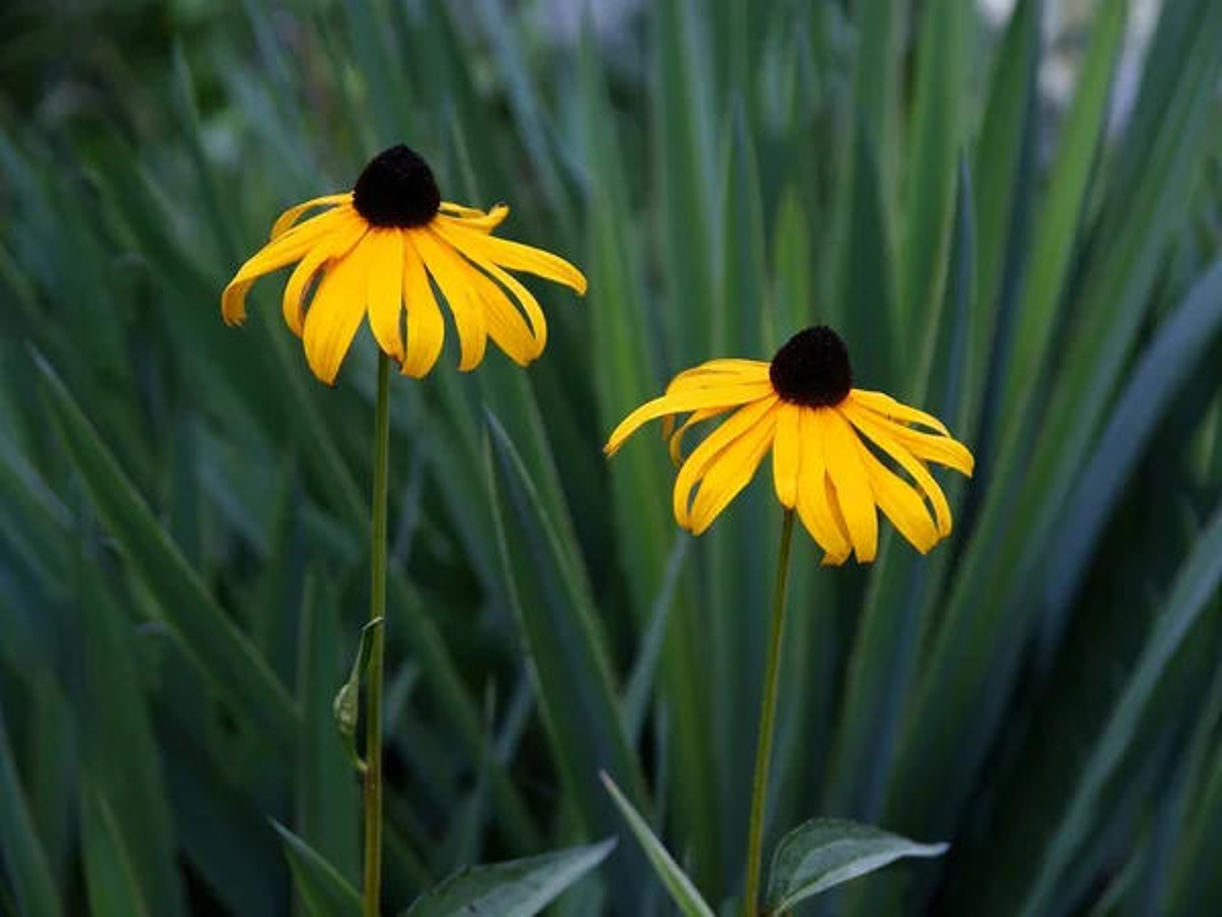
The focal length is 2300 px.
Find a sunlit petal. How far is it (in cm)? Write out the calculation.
Location: (817, 492)
Edge pixels: (803, 410), (831, 563)
Span in the image = sqrt((831 - 803)^2 + (563 - 410)^2) = 156 px
True span ≈ 3.0 cm
Distance from the camera = focal length * true span / span in the image = 2300 * 3.0 / 156 = 44.2 cm
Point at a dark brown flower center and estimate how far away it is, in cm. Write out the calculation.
Location: (398, 190)
Edge pixels: (353, 190), (440, 192)
Span in the image = sqrt((440 - 353)^2 + (192 - 190)^2) = 87 px
True span ≈ 1.9 cm
Distance from the camera = focal length * true span / span in the image = 2300 * 1.9 / 87 = 50.2 cm
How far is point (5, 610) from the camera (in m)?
0.714
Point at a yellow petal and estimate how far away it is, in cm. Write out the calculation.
Location: (685, 408)
Edge pixels: (607, 439), (770, 386)
Span in the image = sqrt((770 - 607)^2 + (439 - 386)^2) = 171 px
True span ≈ 3.5 cm
Distance from the camera = focal length * true span / span in the image = 2300 * 3.5 / 171 = 47.1 cm
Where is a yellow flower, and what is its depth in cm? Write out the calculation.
Location: (805, 445)
Edge pixels: (638, 408), (968, 473)
Span in the image = sqrt((968 - 638)^2 + (473 - 408)^2) = 336 px
True span ≈ 6.8 cm
Distance from the camera = focal length * true span / span in the image = 2300 * 6.8 / 336 = 46.5 cm
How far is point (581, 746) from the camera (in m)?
0.633
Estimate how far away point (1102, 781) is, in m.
0.629
